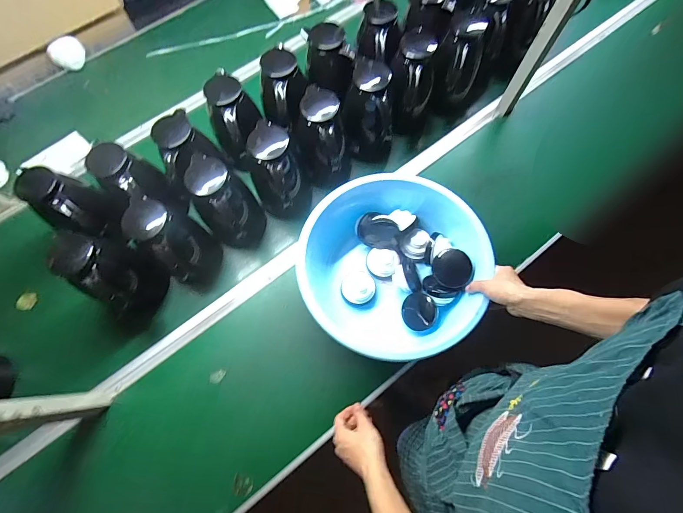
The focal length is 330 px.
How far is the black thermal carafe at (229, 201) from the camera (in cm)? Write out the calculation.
Opposite edges: (190, 159), (259, 245)
Actual span ≈ 24.2 cm
Apparent span = sqrt((259 - 190)^2 + (245 - 159)^2) = 110 px
Distance = focal length * actual span / apparent span = 330 * 24.2 / 110 = 72.6 cm
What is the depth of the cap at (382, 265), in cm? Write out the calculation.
Opposite edges: (365, 262), (398, 262)
Actual span ≈ 7.4 cm
Apparent span = 398 - 365 = 33 px
Distance = focal length * actual span / apparent span = 330 * 7.4 / 33 = 74.0 cm
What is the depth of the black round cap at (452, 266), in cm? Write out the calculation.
Opposite edges: (431, 269), (473, 269)
Actual span ≈ 8.6 cm
Apparent span = 473 - 431 = 42 px
Distance = focal length * actual span / apparent span = 330 * 8.6 / 42 = 67.6 cm
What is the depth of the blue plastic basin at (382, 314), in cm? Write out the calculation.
Opposite edges: (295, 267), (494, 267)
Actual span ≈ 42.0 cm
Apparent span = 494 - 295 = 199 px
Distance = focal length * actual span / apparent span = 330 * 42.0 / 199 = 69.6 cm
